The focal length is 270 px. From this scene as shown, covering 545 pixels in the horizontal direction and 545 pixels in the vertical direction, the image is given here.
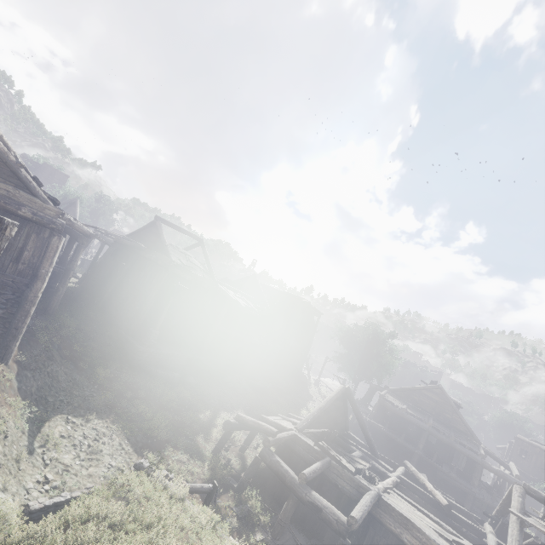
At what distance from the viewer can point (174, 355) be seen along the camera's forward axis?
63.5ft

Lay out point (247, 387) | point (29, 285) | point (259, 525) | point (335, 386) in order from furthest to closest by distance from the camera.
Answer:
point (335, 386)
point (247, 387)
point (259, 525)
point (29, 285)

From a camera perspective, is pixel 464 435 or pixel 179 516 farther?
pixel 464 435

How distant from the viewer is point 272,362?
3625cm

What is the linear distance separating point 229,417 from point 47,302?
42.5 feet

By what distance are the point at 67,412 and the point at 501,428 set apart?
8014 cm

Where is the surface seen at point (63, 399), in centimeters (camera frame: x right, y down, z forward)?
(-908, 553, 1184)

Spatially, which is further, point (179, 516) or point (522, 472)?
point (522, 472)

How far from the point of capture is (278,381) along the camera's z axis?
102 ft

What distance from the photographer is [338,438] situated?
692 inches

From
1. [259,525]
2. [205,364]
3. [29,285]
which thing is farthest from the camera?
[205,364]

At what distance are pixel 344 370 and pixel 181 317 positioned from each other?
2801cm

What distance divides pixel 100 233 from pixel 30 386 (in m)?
15.7

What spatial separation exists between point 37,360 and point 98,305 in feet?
34.8

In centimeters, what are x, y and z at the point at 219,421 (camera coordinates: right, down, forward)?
(-343, 958, 1756)

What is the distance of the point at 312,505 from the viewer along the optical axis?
35.3 feet

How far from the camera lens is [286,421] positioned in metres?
17.5

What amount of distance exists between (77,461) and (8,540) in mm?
5573

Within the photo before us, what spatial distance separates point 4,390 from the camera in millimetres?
9383

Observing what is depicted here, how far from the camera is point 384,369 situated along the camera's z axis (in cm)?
4141

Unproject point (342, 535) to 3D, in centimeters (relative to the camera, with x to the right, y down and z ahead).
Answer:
(253, 947, 983)

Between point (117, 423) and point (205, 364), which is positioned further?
point (205, 364)

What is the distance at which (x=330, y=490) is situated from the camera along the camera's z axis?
1253 cm
